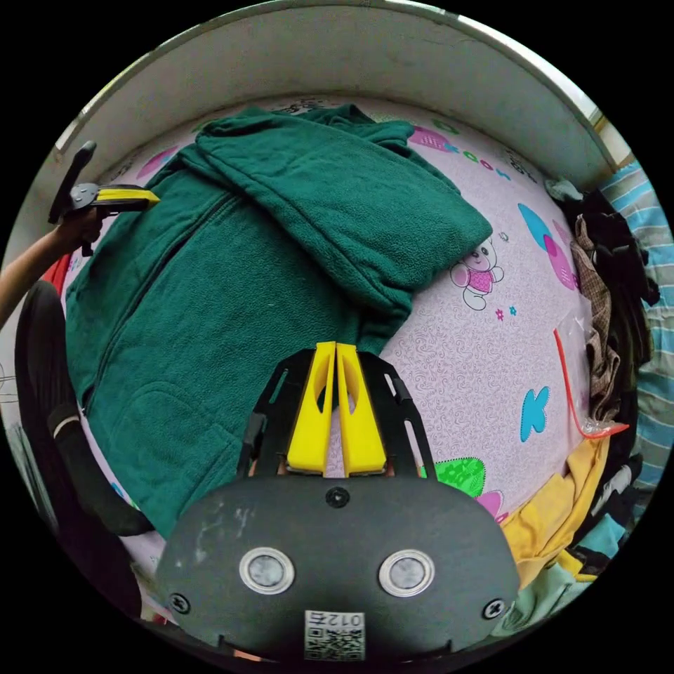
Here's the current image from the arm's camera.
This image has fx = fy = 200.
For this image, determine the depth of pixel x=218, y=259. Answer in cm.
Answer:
18.7
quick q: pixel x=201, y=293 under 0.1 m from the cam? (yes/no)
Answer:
no
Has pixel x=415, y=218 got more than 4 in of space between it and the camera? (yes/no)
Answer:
yes
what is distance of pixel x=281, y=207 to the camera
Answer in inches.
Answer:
6.8
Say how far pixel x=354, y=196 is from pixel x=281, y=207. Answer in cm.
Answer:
7.7
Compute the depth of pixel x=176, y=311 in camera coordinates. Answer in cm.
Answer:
17.7
